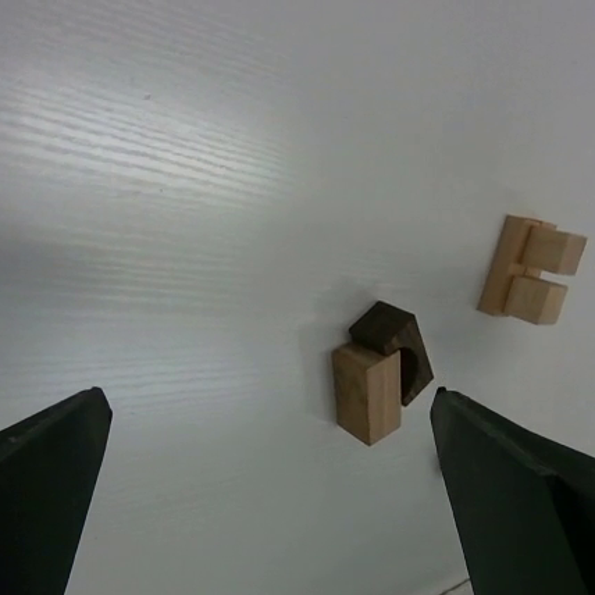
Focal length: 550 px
Q: To make the tan cube at pixel (367, 376) bump the light tan block at pixel (553, 250) by a sideways shove, should the shove go leftward or rightward, as the camera sees it?
A. leftward
B. rightward
A: B
Q: If we keep only the pixel columns to the left of the light tan block at pixel (553, 250)'s center, is the tan cube at pixel (367, 376)'s center kept?
A. no
B. yes
A: B
Q: Ranking the objects by how close they appear to the image's bottom edge, closest first, does the tan cube at pixel (367, 376) rank above the light tan block at pixel (553, 250)?
A. yes
B. no
A: A
